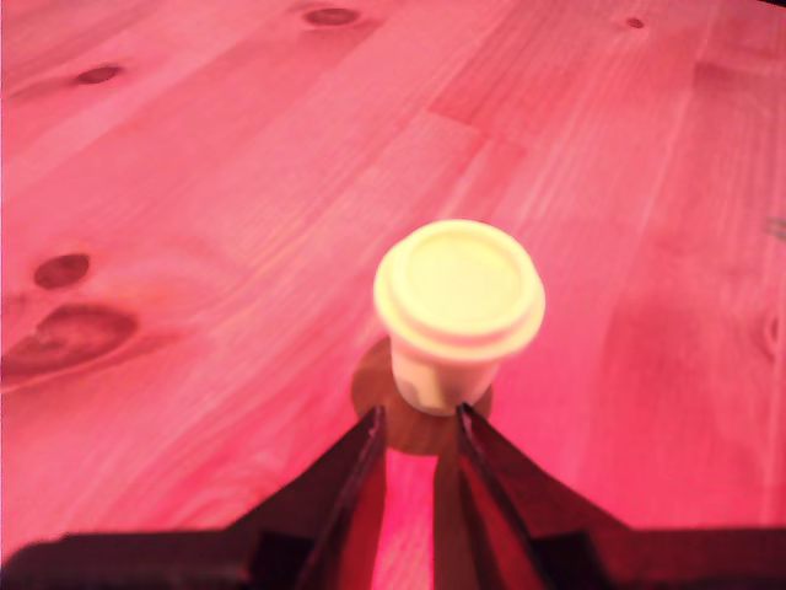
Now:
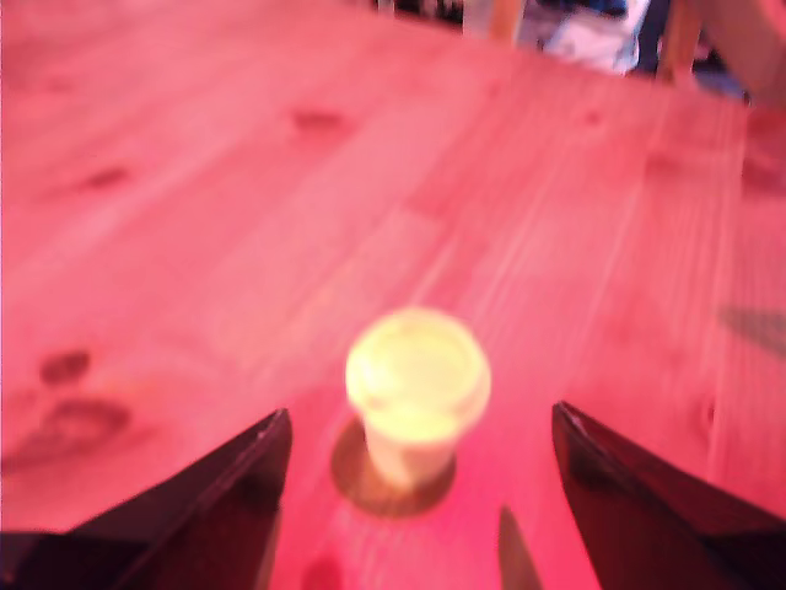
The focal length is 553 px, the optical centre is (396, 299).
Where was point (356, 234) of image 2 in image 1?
[380, 137]
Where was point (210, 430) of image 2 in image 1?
[227, 339]
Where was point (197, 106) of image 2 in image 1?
out of view
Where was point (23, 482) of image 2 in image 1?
[20, 390]
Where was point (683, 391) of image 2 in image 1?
[744, 307]
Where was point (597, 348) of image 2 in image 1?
[649, 261]
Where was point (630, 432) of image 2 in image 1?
[688, 348]
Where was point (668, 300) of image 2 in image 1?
[725, 212]
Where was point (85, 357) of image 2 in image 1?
[84, 260]
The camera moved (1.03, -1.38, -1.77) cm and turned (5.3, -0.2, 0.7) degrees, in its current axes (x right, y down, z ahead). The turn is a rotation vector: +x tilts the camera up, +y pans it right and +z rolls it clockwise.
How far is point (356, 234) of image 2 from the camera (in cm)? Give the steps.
Same point in image 1: (380, 137)
Lens distortion: small
Without the rotation = (380, 137) rotated by (-5.3, 0.2, -0.7) degrees = (381, 191)
Parallax in y = 191 - 234 = -43 px
Pixels from centre = 191 - 299 = -108 px
Depth = (focal length * move down - pixels from centre * move ahead) / parallax = (553 * (-1.38) - (-108) * (-1.77)) / (-43) = (-763.14 - 191.16) / (-43) = -954.3 / (-43) = 22.2 cm
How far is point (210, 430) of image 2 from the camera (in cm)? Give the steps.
Same point in image 1: (227, 339)
Lens distortion: small
Without the rotation = (227, 339) rotated by (-5.3, 0.2, -0.7) degrees = (228, 393)
Parallax in y = 393 - 430 = -37 px
Pixels from centre = 393 - 299 = 94 px
Depth = (focal length * move down - pixels from centre * move ahead) / parallax = (553 * (-1.38) - 94 * (-1.77)) / (-37) = (-763.14 - (-166.38)) / (-37) = -596.76 / (-37) = 16.1 cm
